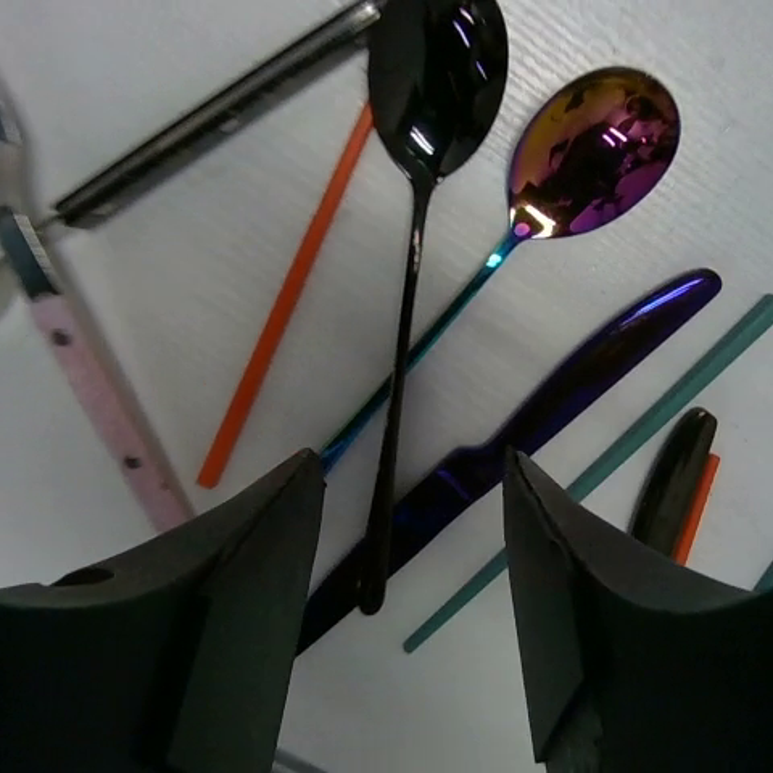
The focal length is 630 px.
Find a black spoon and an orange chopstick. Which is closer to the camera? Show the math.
Black spoon: pixel (440, 52), depth ≈ 16.9 cm
Orange chopstick: pixel (253, 377), depth ≈ 21.3 cm
Depths: 16.9 < 21.3
Closer: black spoon
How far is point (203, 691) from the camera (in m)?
0.074
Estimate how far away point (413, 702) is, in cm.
26.2
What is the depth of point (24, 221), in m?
0.191
